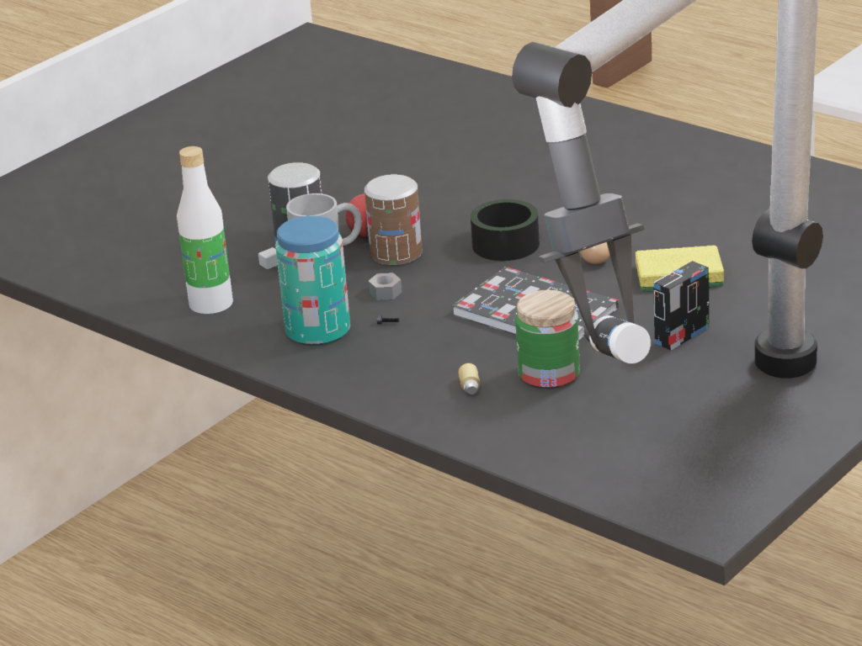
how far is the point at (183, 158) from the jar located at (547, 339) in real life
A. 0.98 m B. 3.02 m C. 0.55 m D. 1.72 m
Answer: C.
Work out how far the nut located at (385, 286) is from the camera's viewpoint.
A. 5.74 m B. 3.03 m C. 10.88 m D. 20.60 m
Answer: B.
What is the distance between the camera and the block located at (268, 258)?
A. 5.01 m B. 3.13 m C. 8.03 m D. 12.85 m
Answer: B.
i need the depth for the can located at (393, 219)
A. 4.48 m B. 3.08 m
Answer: B.
